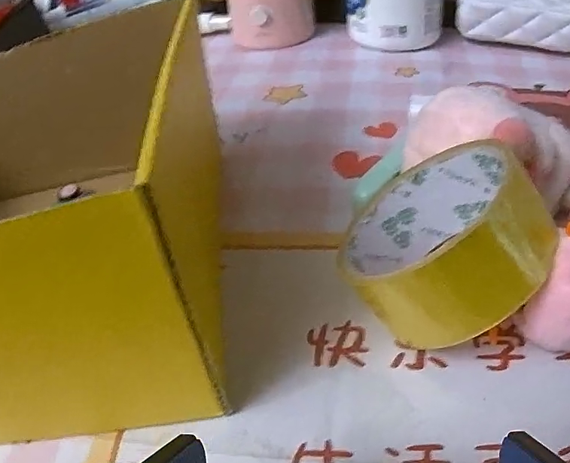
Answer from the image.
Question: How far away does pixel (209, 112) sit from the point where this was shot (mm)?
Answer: 342

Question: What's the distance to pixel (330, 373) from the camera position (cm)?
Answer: 24.7

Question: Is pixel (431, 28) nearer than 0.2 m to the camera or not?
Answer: No.

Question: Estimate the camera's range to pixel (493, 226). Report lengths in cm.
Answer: 20.2

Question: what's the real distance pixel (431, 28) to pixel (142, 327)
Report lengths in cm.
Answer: 44.0

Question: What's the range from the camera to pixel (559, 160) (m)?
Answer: 0.276

